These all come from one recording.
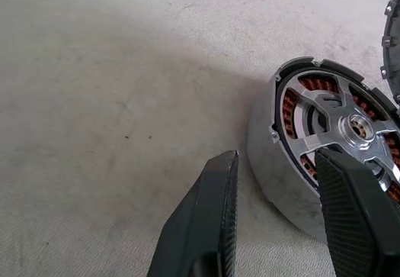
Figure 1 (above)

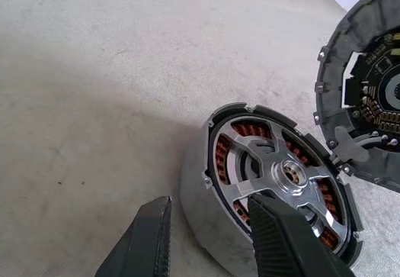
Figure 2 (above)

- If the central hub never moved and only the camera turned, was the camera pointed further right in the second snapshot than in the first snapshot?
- yes
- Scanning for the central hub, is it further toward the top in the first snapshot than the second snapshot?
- yes
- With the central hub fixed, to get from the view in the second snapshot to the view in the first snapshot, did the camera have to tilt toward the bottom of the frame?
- yes
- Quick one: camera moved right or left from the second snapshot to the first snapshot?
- left
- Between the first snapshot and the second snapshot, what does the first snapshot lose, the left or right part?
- right
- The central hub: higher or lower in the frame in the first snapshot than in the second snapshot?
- higher
